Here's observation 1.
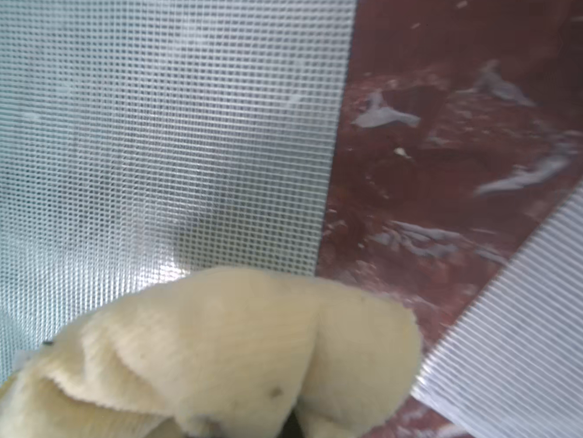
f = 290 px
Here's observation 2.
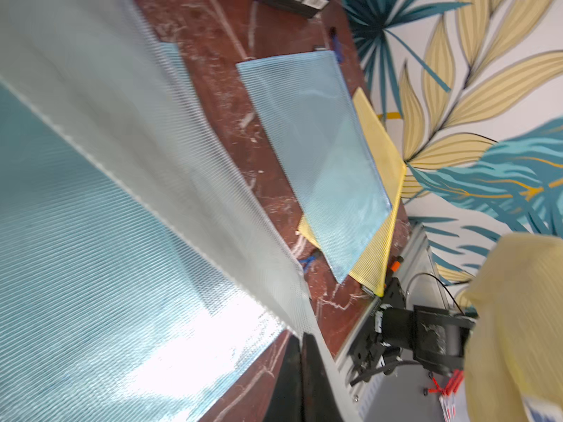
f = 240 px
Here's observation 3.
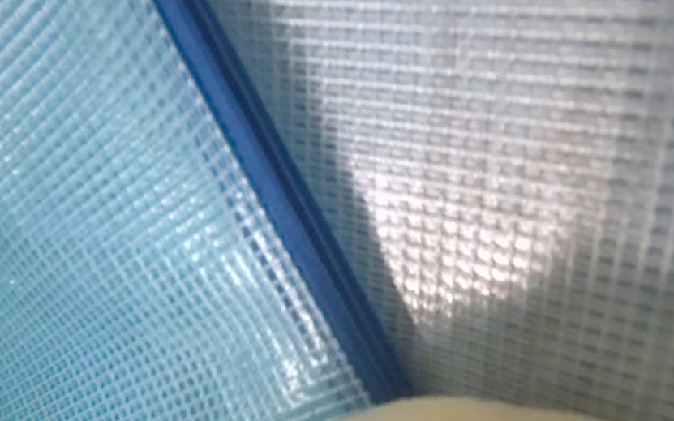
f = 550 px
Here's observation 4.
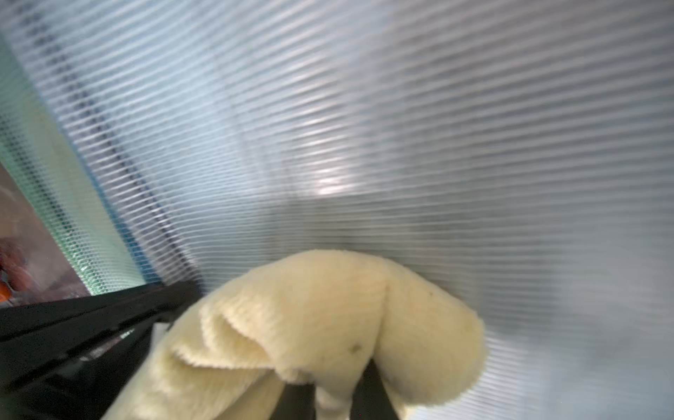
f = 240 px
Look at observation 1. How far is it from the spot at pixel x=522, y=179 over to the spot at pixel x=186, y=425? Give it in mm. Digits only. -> 152
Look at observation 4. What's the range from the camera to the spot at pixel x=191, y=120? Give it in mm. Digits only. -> 85
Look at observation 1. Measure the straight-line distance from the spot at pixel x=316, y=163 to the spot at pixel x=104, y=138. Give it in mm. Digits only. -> 109
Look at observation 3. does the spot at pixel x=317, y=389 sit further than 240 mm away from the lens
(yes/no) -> No.
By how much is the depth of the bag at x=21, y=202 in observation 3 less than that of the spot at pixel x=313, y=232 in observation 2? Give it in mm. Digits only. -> 225
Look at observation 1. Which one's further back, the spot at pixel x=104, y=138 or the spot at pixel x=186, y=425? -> spot at pixel x=104, y=138
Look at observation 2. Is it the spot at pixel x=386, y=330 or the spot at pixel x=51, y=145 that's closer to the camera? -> spot at pixel x=51, y=145
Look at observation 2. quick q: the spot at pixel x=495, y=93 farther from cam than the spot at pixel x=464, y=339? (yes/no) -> Yes.
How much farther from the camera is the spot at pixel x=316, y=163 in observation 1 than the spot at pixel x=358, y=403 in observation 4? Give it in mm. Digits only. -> 75
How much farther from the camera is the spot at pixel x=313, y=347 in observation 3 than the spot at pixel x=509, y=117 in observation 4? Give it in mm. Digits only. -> 52
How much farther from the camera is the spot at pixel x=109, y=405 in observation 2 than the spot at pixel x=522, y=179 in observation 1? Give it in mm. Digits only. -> 67
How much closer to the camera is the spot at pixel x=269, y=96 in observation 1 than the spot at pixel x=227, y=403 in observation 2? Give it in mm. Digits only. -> 129
